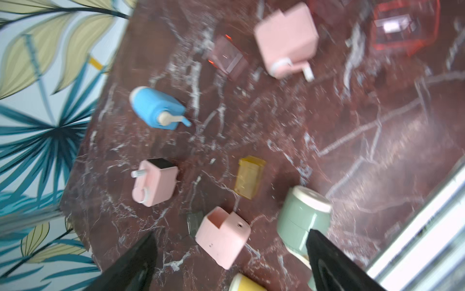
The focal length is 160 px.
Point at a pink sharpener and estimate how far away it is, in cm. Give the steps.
Location: (222, 241)
Edges: (201, 222), (242, 248)
Span in the image = sqrt((242 - 201)^2 + (248 - 222)^2) = 49 px
Physical span ≈ 8.0 cm
Distance = focal length * physical span / span in the image = 160 * 8.0 / 49 = 26.1 cm
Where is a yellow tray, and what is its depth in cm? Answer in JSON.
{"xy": [248, 177], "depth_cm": 26.9}
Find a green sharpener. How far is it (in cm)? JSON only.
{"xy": [302, 219], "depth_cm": 20.4}
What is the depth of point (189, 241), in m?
0.363
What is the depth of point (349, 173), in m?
0.257
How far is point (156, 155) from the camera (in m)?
0.399
